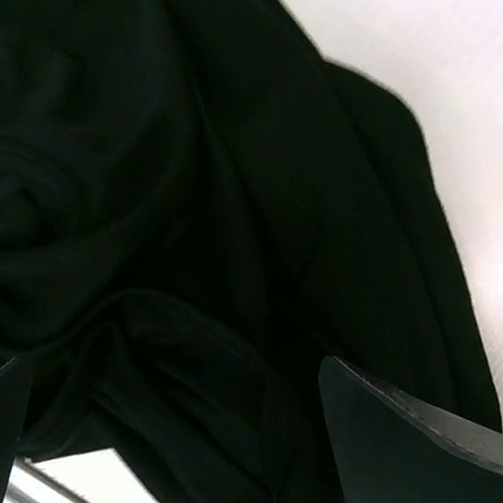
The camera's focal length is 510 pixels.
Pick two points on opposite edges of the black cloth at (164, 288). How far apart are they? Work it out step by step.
Real span ~ 21.3 cm
Endpoints: (87, 450), (292, 21)
Apparent span = sqrt((292 - 87)**2 + (450 - 21)**2) = 475 px
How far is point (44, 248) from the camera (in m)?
0.188
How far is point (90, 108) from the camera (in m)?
0.193
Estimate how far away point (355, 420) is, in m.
0.124
